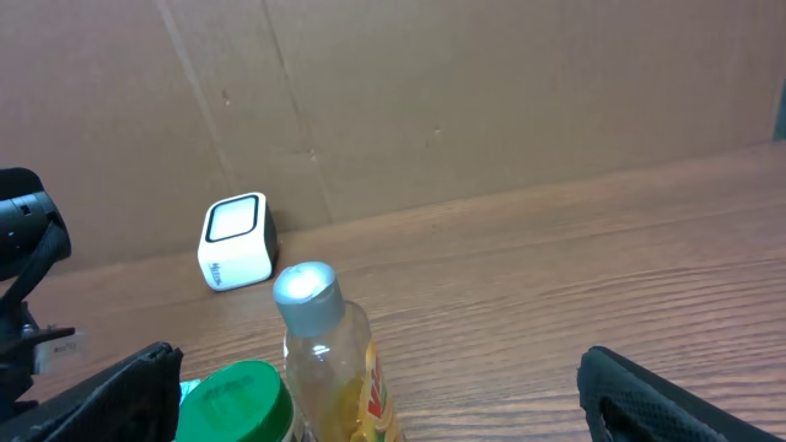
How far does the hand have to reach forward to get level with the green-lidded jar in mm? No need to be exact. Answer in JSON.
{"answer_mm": 95}
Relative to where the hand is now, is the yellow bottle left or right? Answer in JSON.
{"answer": "left"}
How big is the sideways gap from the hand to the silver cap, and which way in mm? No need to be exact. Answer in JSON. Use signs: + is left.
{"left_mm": 38}
